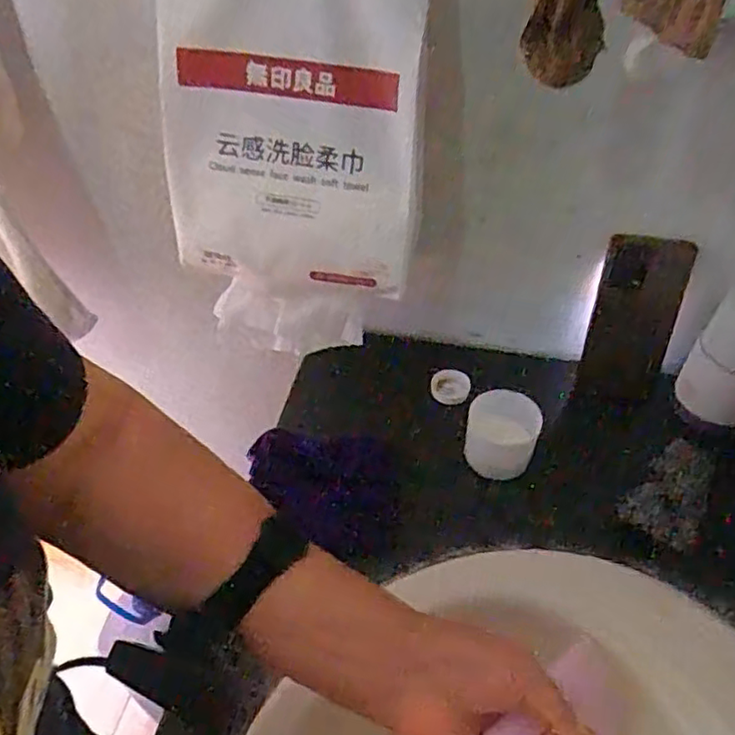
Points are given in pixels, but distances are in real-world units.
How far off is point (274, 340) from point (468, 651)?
0.36 meters

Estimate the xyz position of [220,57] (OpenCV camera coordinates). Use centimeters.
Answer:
(-10.8, -22.8, 49.5)

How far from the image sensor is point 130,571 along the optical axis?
1.092ft

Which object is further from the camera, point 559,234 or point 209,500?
point 559,234

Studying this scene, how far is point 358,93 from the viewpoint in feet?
1.60

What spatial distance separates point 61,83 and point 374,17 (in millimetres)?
310

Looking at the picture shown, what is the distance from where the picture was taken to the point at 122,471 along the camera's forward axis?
33.1cm

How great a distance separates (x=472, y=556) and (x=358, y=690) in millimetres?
207

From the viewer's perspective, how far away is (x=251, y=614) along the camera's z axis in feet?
1.09

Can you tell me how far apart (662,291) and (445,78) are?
294mm

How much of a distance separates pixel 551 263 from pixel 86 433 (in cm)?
48.1

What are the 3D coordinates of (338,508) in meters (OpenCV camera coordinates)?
(-0.027, 0.133, 0.604)

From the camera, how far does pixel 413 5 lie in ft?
1.40

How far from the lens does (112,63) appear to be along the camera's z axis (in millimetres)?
556

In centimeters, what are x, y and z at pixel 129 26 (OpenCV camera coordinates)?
(-18.3, -26.2, 52.1)

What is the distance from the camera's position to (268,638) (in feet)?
1.09

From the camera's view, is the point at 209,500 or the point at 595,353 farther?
the point at 595,353

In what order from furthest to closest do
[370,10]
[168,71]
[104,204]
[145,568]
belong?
[104,204], [168,71], [370,10], [145,568]

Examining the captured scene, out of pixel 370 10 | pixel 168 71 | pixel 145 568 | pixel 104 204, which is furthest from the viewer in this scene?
pixel 104 204

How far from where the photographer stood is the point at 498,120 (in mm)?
522

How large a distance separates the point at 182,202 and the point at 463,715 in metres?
0.45

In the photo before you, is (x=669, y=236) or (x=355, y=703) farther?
(x=669, y=236)

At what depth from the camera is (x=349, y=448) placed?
0.62 m
